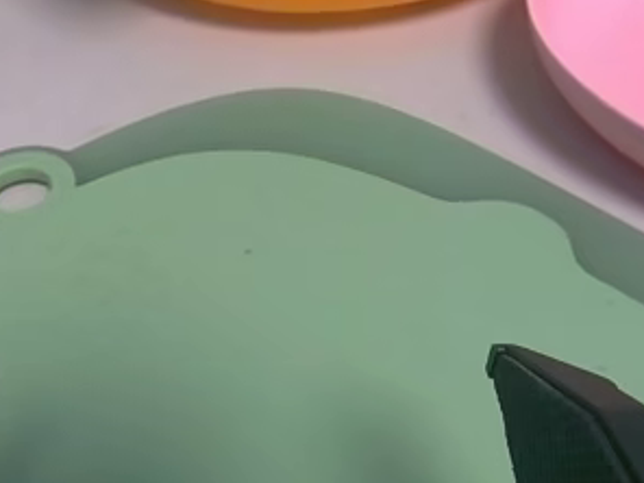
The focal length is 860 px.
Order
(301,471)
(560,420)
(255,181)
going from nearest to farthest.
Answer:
(560,420)
(301,471)
(255,181)

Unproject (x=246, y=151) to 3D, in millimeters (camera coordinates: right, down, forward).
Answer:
(-23, -27, 259)

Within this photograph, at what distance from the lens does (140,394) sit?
19.5cm

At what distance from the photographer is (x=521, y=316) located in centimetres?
21.1

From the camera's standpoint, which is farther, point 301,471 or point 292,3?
point 292,3

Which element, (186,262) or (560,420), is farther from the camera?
(186,262)

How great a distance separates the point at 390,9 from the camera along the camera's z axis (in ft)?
1.070

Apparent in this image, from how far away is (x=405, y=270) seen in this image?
224 mm

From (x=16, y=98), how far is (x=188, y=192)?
8.7 centimetres

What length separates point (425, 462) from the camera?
181mm

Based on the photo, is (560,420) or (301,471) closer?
(560,420)

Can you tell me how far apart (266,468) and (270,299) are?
5.1 centimetres

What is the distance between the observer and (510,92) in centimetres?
28.4

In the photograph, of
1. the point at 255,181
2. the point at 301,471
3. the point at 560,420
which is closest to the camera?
the point at 560,420

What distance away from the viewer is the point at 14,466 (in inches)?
7.05

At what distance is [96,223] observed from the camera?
0.237m

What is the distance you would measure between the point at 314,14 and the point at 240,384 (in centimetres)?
17.4

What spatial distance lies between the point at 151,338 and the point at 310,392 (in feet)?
0.140

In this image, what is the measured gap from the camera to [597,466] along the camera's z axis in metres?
0.099

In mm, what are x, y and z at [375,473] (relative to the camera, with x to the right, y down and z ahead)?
(11, 48, 179)

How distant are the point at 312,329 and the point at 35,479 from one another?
0.245ft

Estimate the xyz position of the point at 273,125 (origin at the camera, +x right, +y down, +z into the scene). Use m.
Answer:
(-0.016, -0.036, 0.276)
